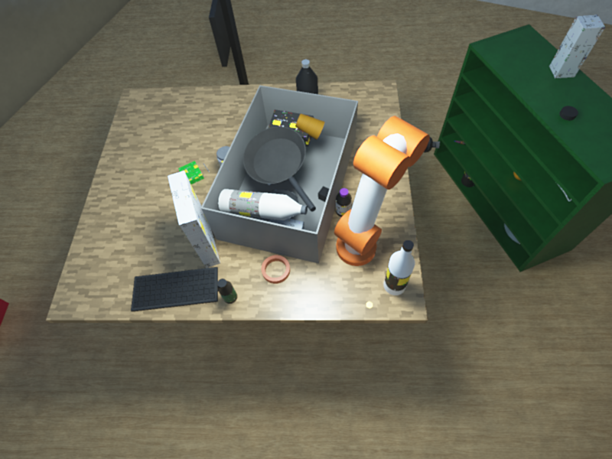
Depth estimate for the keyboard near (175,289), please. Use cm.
146 centimetres
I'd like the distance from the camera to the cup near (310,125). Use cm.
155 centimetres
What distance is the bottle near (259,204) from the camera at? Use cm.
142 centimetres
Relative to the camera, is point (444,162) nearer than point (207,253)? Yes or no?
no
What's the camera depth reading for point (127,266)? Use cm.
154 centimetres
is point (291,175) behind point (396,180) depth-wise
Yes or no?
yes
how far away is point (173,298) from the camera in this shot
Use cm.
145 centimetres
